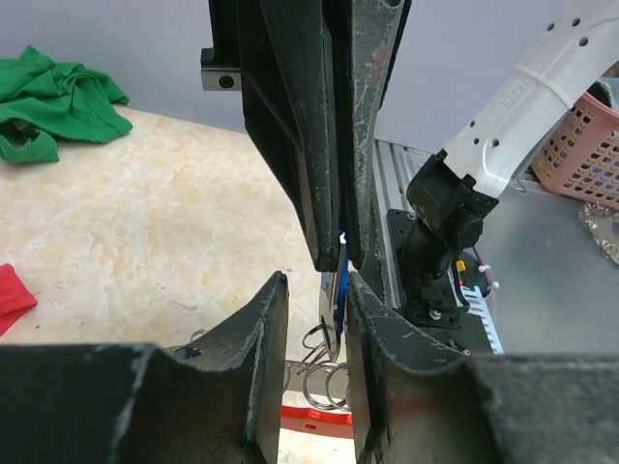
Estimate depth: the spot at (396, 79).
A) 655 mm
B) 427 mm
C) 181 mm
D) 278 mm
A
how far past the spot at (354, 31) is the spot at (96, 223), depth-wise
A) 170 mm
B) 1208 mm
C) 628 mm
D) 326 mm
D
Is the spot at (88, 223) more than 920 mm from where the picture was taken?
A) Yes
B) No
B
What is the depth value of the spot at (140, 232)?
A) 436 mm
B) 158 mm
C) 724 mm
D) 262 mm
A
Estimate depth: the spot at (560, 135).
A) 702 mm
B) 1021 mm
A
